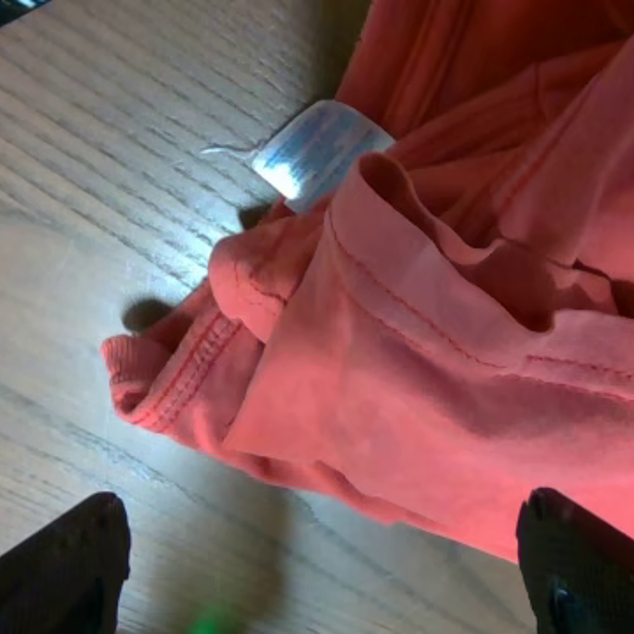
**Question:** how much do i slide the jaws over and up or down so they're lined up on the red cloth at x=564, y=310
Reply in plain English.
**Answer:** Depth aside, aligning with the red cloth at x=564, y=310 needs a move of 53mm to the right and 19mm up.

**Question:** What's the approach-axis offset to the red cloth at x=564, y=310 from the fingertips? Reply in plain English.
**Answer:** Projected onto the approach axis, the distance from the fingertips to the red cloth at x=564, y=310 comes to 43mm.

